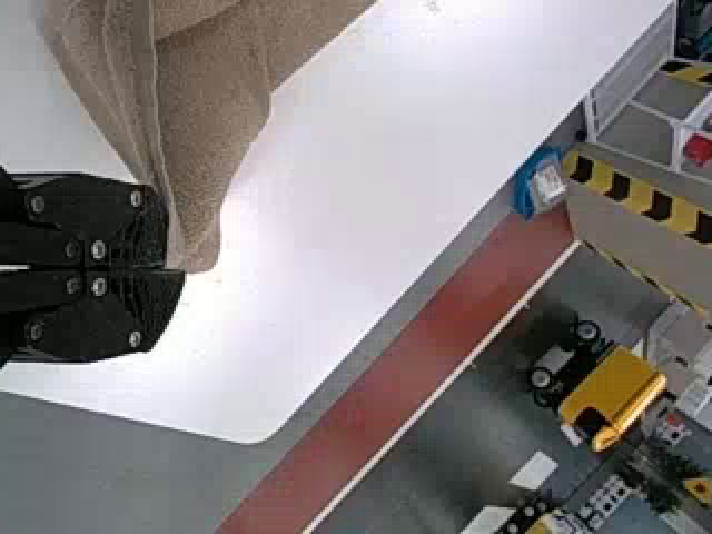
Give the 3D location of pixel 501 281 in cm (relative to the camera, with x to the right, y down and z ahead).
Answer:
(81.8, 8.1, 273.6)

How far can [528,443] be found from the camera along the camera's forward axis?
5.421 meters

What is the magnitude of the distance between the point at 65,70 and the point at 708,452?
1422.0 cm

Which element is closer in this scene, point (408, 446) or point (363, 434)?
point (363, 434)

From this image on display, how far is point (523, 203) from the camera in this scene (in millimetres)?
2245

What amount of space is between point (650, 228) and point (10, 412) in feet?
8.174

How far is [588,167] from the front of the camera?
227.5cm

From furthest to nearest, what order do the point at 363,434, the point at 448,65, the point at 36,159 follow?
the point at 363,434 → the point at 448,65 → the point at 36,159

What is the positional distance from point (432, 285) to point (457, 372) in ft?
3.341

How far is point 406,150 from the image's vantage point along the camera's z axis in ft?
1.669

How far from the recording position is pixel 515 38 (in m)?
0.513

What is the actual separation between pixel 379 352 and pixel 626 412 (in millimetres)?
2297

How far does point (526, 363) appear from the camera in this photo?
3837 mm

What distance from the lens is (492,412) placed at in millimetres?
4027

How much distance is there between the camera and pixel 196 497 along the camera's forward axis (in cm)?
210.5

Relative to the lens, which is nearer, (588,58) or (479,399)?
(588,58)

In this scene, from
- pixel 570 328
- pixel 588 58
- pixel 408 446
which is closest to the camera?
pixel 588 58

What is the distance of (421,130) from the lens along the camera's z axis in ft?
1.658

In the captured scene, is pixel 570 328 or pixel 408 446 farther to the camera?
pixel 570 328

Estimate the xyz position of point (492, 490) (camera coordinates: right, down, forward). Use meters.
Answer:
(1.585, 2.597, 5.628)

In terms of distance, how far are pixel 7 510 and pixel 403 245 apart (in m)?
1.676

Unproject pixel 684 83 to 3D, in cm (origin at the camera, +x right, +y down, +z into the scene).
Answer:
(148.1, -83.0, 219.2)

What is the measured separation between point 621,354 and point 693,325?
10.516ft
